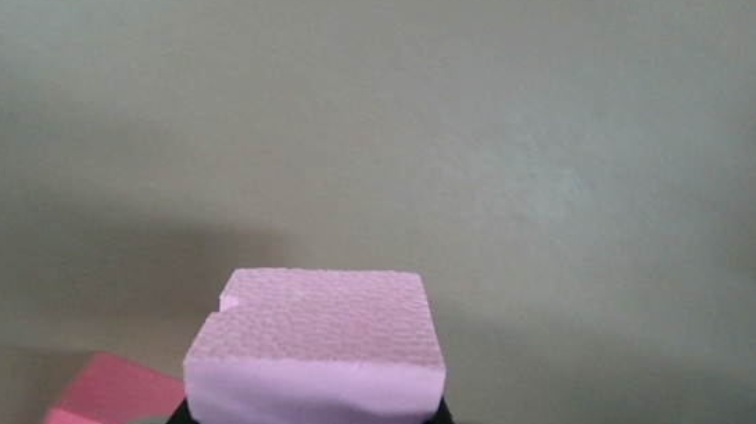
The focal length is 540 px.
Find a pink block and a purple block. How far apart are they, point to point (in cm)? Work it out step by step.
Pink block: pixel (114, 394), depth ≈ 24.5 cm
Purple block: pixel (314, 373), depth ≈ 12.8 cm
Offset across the image ≈ 11.1 cm
Depth offset = 24.5 − 12.8 = 11.7 cm
Straight-line distance = √(offset across the image² + depth offset²) = √(11.1² + 11.7²) = 16.1 cm
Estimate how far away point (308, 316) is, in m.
0.149
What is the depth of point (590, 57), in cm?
28.9
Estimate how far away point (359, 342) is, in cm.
13.8
